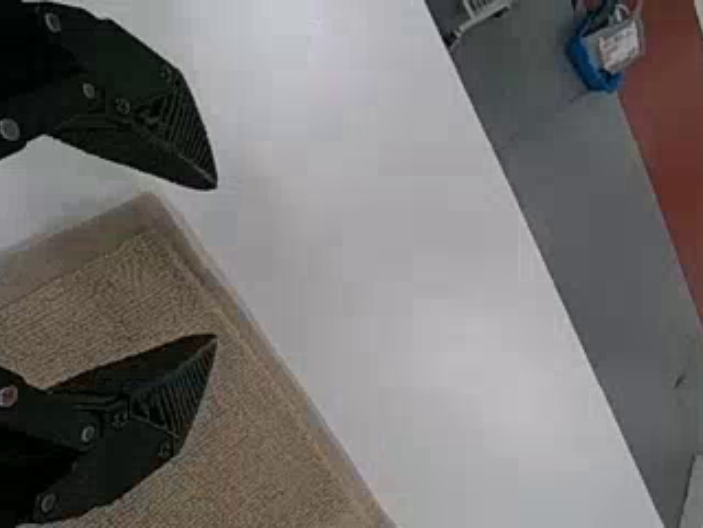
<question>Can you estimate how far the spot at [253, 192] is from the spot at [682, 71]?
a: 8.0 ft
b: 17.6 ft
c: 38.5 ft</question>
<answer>a</answer>
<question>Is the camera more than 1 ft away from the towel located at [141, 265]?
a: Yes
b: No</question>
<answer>b</answer>
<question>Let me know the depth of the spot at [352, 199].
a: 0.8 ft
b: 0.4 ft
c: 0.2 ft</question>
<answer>a</answer>
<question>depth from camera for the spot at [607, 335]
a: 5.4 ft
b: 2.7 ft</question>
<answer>a</answer>
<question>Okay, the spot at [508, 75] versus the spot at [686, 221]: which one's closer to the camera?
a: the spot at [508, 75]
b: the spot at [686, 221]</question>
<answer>a</answer>
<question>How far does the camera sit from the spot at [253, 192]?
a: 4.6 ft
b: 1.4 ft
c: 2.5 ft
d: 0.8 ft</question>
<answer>d</answer>
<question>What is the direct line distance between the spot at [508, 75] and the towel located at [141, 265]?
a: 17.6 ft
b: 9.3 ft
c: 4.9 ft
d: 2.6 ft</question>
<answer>c</answer>
